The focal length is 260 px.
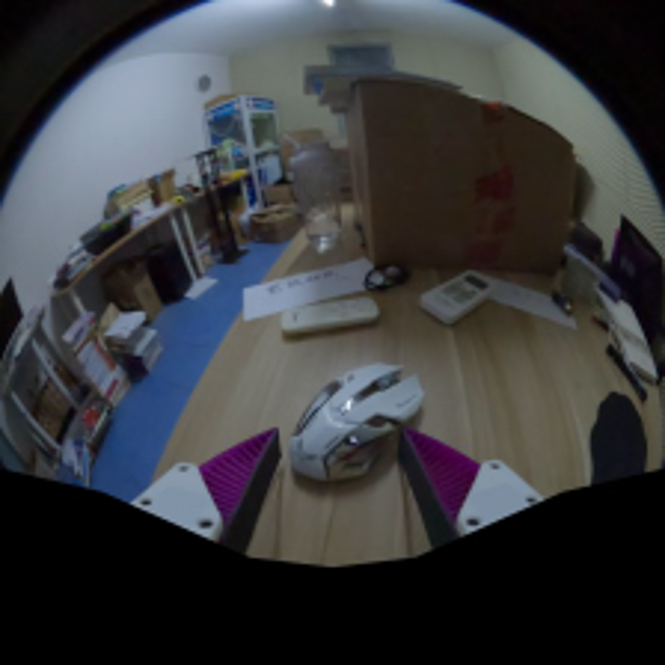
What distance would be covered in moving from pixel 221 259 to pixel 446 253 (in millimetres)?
2524

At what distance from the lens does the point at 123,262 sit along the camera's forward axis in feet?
4.999

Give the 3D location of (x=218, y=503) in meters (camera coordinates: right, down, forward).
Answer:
(-0.043, 0.064, 0.074)

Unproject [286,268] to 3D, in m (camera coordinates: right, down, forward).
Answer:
(-0.084, -0.115, 0.457)

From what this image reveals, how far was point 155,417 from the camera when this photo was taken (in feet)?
3.497

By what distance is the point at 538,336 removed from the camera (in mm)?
263

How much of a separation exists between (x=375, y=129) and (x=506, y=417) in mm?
375

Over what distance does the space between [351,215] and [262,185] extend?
8.998 feet

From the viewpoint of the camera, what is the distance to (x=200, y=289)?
201.4 centimetres

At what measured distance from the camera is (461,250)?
375 mm

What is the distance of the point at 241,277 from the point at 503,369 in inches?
83.94

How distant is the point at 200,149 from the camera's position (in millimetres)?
2302

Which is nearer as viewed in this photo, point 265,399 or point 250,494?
point 250,494

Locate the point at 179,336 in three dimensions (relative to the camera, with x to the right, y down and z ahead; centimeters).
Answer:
(-104.3, 3.4, 154.8)

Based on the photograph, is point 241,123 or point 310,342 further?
point 241,123

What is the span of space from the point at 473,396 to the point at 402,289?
0.642 ft

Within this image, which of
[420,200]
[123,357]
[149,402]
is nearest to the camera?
[420,200]

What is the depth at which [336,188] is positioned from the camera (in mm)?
427

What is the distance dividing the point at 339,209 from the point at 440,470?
476 millimetres

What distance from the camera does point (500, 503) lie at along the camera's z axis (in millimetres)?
61

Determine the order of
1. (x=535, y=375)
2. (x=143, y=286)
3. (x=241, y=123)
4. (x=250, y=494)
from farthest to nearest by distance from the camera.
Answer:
1. (x=241, y=123)
2. (x=143, y=286)
3. (x=535, y=375)
4. (x=250, y=494)

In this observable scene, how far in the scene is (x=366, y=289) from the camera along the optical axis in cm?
37.6

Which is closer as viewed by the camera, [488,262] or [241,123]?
[488,262]
